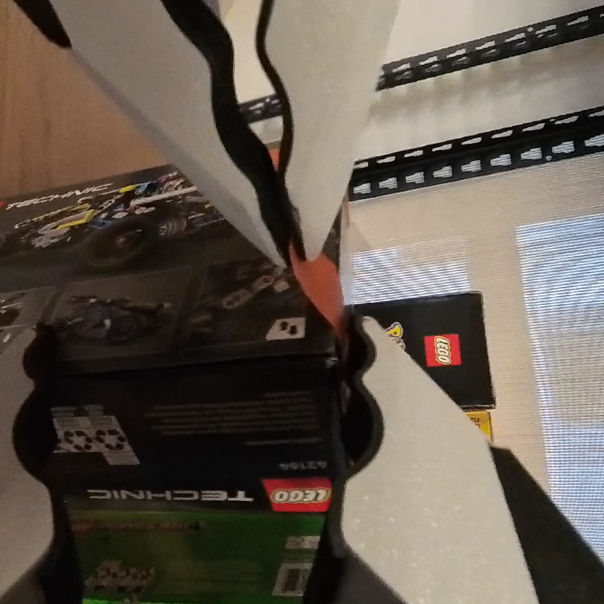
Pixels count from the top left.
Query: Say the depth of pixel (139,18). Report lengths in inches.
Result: around 3.4 inches
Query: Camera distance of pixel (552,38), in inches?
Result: around 26.7 inches
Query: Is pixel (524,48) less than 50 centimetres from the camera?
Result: no
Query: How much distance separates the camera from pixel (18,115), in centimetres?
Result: around 30.9 centimetres
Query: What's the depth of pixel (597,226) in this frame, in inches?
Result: around 25.0 inches
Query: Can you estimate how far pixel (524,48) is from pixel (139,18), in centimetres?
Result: around 68.8 centimetres
